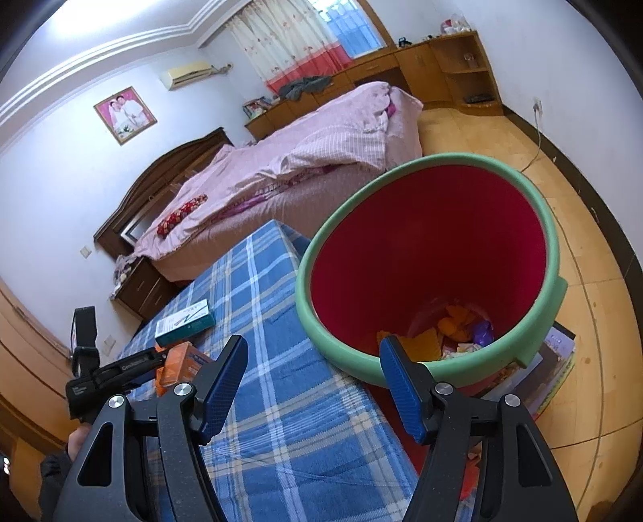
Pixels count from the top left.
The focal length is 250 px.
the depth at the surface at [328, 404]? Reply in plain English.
The scene depth at the surface at [328, 404] is 160 millimeters.
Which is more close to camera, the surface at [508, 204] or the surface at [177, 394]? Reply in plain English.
Of the surface at [508, 204] and the surface at [177, 394], the shallower in depth is the surface at [177, 394].
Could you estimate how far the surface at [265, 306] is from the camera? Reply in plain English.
The scene depth at the surface at [265, 306] is 281 millimeters.
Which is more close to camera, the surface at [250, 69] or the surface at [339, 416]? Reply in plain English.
Looking at the surface at [250, 69] and the surface at [339, 416], what sits nearer the lens is the surface at [339, 416].
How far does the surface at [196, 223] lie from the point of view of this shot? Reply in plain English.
The estimated depth of the surface at [196, 223] from the camera is 1226 millimeters.
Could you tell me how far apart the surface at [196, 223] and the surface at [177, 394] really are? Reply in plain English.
The segment joining the surface at [196, 223] and the surface at [177, 394] has a length of 1344 millimeters.
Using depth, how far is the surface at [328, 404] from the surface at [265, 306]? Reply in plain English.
In the real scene, the surface at [328, 404] and the surface at [265, 306] are separated by 150 millimeters, point to point.
